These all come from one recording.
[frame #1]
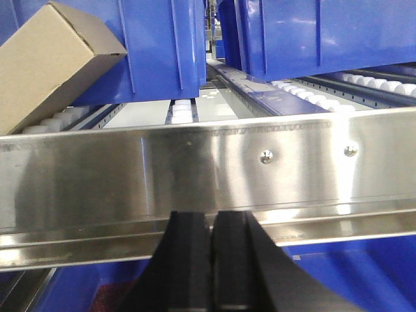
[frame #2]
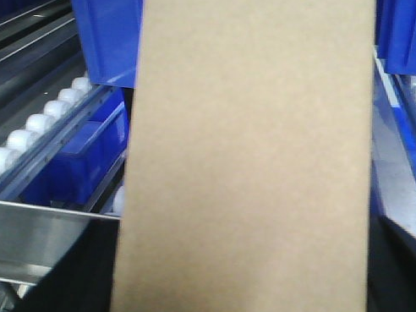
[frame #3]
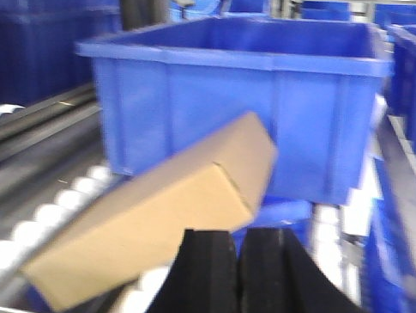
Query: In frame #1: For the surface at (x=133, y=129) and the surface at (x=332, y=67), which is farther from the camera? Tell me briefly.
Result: The surface at (x=332, y=67).
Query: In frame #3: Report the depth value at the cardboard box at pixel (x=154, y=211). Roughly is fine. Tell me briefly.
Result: The camera is 33 cm from the cardboard box at pixel (x=154, y=211).
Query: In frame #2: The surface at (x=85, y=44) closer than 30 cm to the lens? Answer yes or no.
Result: No.
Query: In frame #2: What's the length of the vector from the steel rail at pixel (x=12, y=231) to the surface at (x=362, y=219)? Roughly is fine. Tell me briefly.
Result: About 33 cm, straight-line.
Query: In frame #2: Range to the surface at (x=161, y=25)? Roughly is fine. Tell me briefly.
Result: Its depth is about 9 cm.
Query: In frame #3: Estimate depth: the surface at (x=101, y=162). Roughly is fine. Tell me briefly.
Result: Its depth is about 66 cm.
